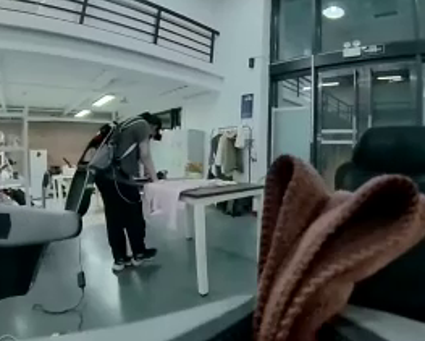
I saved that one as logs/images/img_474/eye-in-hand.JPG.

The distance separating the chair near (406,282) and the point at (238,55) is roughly 4.6 metres.
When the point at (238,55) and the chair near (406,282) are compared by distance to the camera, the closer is the chair near (406,282).
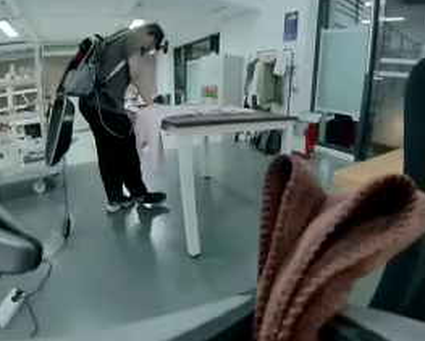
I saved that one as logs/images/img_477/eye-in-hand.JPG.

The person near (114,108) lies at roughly 1.6 metres from the camera.
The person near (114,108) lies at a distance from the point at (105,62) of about 0.3 metres.
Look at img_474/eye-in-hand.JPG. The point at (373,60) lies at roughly 2.9 metres from the camera.
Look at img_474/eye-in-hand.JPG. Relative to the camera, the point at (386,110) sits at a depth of 2.8 metres.
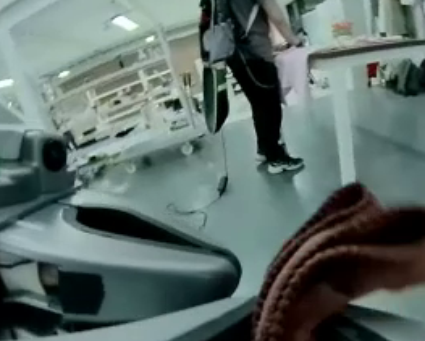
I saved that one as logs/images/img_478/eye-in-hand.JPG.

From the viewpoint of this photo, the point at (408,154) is 1.3 metres away.
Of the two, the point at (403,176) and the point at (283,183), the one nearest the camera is the point at (403,176).
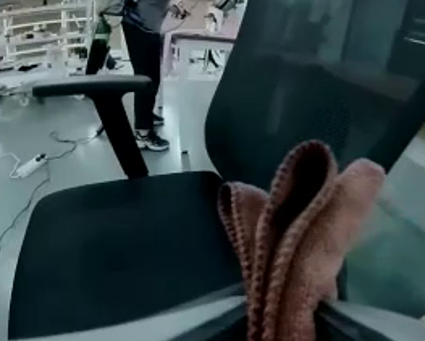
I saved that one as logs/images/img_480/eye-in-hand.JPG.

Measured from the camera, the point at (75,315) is 0.3 metres away.
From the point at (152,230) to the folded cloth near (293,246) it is 0.4 metres.
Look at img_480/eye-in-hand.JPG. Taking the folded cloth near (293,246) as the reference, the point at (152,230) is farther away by 0.4 metres.
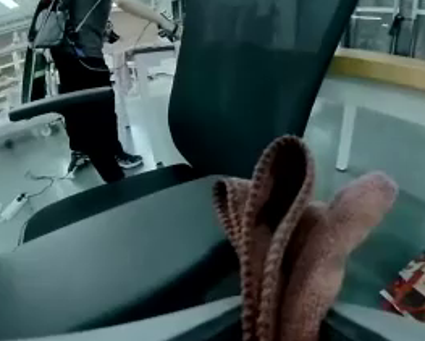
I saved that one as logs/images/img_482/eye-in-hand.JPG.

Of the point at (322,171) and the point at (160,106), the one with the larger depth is the point at (160,106).
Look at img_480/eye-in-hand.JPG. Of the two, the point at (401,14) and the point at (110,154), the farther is the point at (110,154).
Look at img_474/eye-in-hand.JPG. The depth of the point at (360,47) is 3.0 metres.
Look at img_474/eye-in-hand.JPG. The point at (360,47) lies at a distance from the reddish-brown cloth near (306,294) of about 4.0 metres.
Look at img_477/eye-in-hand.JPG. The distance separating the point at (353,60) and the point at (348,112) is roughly 0.7 metres.
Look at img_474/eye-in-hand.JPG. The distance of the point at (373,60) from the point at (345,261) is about 3.9 metres.
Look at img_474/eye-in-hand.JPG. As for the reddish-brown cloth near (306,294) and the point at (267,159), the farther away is the point at (267,159).
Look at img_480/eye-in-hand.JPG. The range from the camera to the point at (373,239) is 1.0 metres.
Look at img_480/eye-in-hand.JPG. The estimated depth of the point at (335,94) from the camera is 0.3 metres.
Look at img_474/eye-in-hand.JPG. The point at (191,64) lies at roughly 4.3 metres from the camera.
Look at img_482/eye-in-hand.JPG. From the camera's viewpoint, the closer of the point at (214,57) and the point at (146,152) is the point at (214,57).
